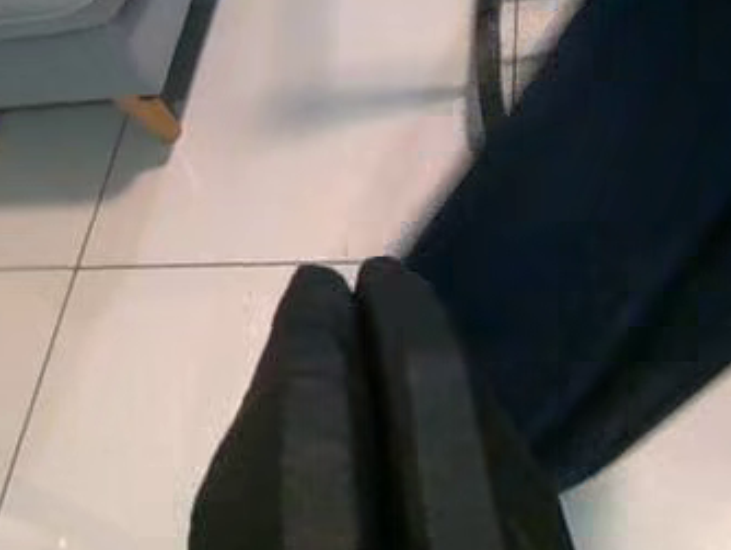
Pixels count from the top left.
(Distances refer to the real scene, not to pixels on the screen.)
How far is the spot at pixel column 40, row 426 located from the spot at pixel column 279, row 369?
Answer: 95.7 cm
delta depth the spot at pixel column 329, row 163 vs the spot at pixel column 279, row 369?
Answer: 94.4 cm
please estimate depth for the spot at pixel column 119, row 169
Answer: 109.8 cm
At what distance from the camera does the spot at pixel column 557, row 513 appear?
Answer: 7.3 cm
